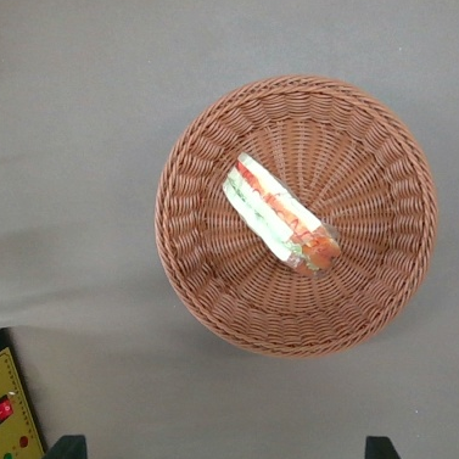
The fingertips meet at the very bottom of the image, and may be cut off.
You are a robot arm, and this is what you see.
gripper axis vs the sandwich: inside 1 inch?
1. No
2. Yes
1
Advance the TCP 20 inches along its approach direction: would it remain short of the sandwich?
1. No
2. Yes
1
